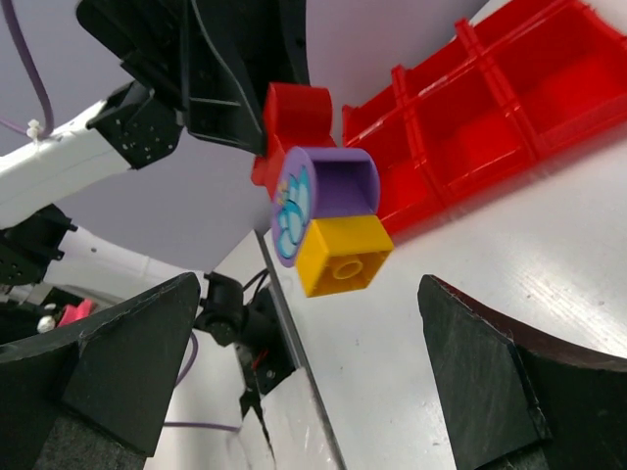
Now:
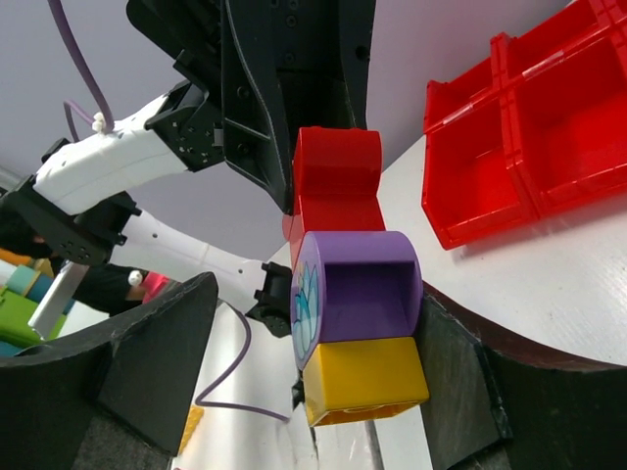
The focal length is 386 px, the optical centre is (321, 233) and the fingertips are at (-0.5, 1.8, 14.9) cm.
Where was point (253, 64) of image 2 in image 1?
[219, 46]
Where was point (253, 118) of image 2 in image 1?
[214, 95]
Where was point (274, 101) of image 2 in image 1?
[241, 74]
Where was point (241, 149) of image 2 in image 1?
[204, 124]
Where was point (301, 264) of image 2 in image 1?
[284, 183]
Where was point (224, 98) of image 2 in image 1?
[187, 81]
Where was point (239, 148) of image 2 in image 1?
[202, 123]
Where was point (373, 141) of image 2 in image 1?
[325, 95]
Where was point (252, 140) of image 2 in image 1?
[214, 116]
